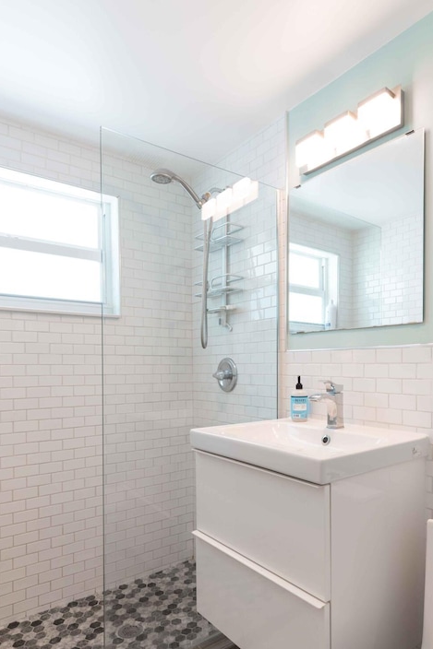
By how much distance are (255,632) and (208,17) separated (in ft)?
7.10

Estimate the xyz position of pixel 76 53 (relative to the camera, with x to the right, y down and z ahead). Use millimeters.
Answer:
(-558, -1079, 1906)

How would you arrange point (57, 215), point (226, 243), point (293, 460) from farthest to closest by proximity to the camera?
1. point (57, 215)
2. point (226, 243)
3. point (293, 460)

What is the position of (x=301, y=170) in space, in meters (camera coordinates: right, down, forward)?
(0.41, -0.72, 2.09)

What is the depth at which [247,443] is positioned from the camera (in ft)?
4.46

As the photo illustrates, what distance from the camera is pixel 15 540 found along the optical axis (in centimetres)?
219

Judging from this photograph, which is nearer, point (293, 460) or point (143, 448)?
point (293, 460)

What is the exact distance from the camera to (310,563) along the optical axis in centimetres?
114

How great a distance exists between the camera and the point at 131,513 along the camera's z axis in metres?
1.78

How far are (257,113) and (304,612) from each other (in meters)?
2.19

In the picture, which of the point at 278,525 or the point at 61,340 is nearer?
the point at 278,525

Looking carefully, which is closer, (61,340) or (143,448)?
(143,448)

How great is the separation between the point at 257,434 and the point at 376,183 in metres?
1.12

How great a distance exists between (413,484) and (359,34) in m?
1.68

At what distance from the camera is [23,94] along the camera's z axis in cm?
219

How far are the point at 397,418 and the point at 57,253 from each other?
78.5 inches

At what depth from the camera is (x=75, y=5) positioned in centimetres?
167

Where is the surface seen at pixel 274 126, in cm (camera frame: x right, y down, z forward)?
(31, -100, 230)

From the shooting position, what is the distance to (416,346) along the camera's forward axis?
150cm

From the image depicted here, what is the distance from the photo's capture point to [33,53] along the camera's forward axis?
192cm

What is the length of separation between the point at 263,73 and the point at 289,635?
2158mm

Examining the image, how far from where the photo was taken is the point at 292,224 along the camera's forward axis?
6.97ft

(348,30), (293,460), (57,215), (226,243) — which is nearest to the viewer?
(293,460)
